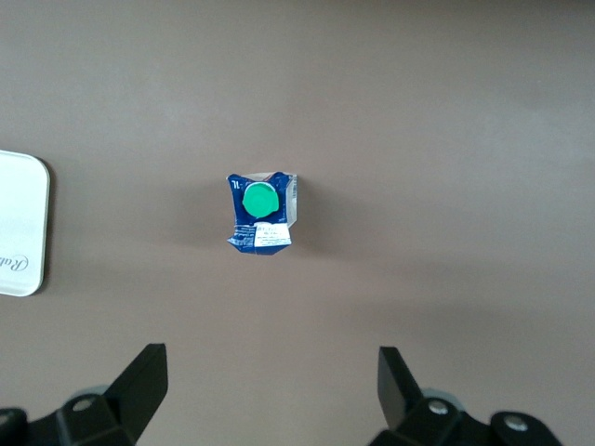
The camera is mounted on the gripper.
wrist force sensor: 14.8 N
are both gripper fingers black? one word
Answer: Yes
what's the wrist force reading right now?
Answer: The wrist force sensor reads 14.8 N.
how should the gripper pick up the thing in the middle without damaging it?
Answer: Close gently on its opposite sides, since a carton can crush and leak if squeezed hard.
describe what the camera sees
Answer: A blue and white carton with a green cap sits on a plain greyish-beige surface, with part of a white rounded object at the left edge and two black gripper fingers at the bottom.
If I'm looking through this camera, how far away is the point at pixel (19, 224), in centimeters? Roughly is fine. Spell it out.
Answer: Fifty-four centimetres
